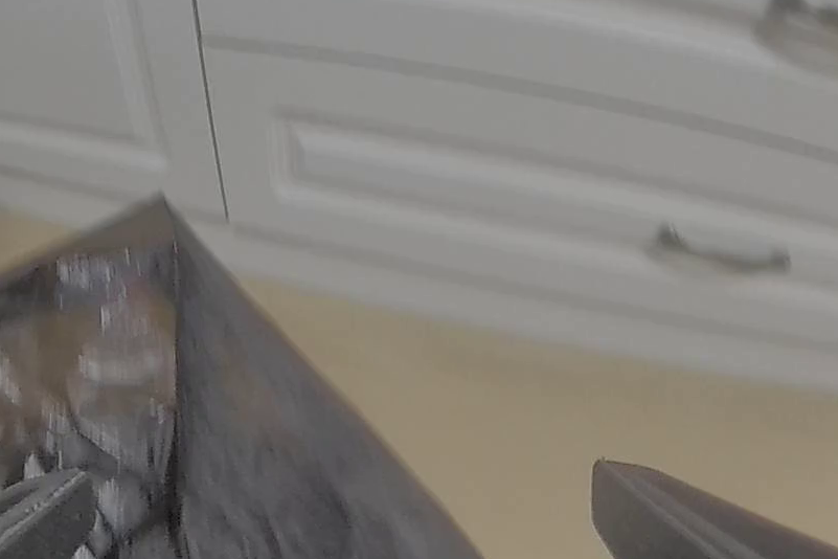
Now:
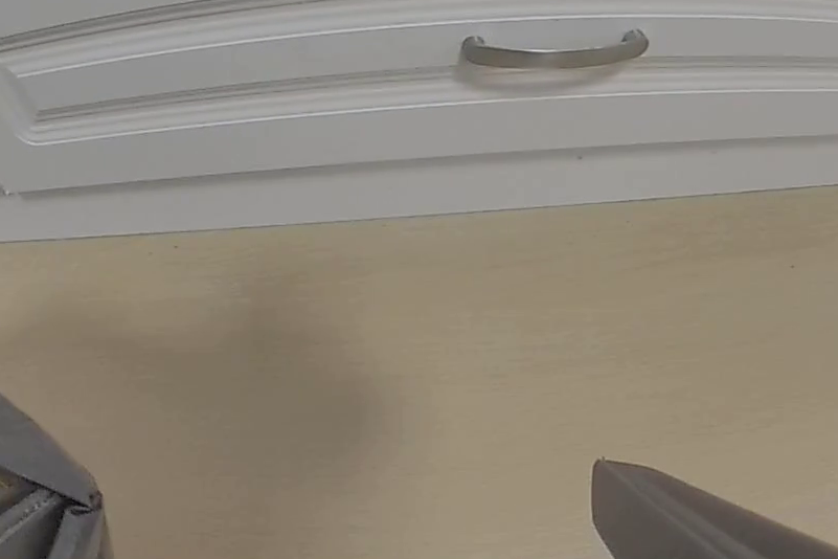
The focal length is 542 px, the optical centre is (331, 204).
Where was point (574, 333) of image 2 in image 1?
[665, 470]
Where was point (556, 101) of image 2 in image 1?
[706, 286]
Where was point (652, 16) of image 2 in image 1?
[800, 245]
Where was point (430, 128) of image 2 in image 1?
[606, 281]
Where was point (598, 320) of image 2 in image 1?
[685, 465]
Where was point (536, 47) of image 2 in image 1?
[707, 246]
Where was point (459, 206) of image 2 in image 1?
[597, 344]
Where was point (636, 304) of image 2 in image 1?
[716, 459]
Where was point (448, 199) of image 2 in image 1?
[591, 336]
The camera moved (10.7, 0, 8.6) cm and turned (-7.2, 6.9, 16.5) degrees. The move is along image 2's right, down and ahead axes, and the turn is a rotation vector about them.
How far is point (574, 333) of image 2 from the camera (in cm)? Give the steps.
Match in image 1: (665, 470)
Lens distortion: too large to triangulate
Depth ≈ 35.4 cm
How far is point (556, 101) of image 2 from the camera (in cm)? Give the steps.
Match in image 1: (706, 286)
Lens distortion: too large to triangulate
Depth ≈ 32.0 cm
